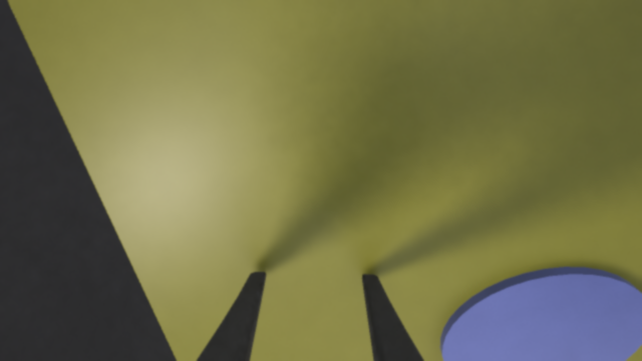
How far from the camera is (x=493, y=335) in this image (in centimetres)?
15.0

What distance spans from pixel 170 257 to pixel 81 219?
51.2 centimetres

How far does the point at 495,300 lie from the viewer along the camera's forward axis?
13.8 cm

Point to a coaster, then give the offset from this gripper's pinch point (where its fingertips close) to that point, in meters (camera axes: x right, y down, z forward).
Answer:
(548, 319), offset (0.103, 0.021, 0.006)

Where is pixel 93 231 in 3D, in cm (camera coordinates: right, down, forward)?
(-38.8, 8.6, 55.4)

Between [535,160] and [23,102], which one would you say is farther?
[23,102]

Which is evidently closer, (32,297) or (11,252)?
(11,252)

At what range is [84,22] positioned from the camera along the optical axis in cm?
9.1

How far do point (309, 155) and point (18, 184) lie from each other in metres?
0.50

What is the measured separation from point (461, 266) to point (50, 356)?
59.5 cm

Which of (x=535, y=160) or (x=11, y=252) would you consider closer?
(x=535, y=160)

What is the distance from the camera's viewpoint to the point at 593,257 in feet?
0.43

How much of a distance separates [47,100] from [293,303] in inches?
20.96

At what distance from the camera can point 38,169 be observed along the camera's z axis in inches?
17.91

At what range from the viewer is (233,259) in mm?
136

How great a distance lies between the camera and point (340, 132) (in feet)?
0.35

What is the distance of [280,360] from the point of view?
171 millimetres

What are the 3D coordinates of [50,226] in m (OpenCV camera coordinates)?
(-0.392, 0.066, 0.471)
